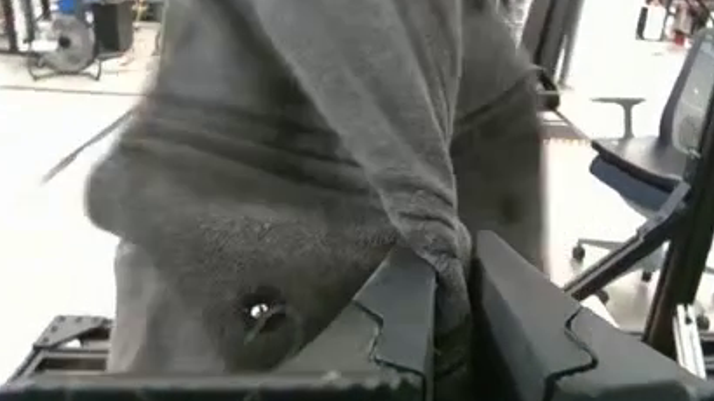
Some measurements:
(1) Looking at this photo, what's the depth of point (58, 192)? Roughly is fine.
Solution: About 329cm
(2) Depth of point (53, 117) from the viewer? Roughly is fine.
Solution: About 449cm
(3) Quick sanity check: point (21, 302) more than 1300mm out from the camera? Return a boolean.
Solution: True
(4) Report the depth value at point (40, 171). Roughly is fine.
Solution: About 355cm
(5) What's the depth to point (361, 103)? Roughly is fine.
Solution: About 10cm
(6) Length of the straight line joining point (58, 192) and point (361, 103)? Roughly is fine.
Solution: About 360cm
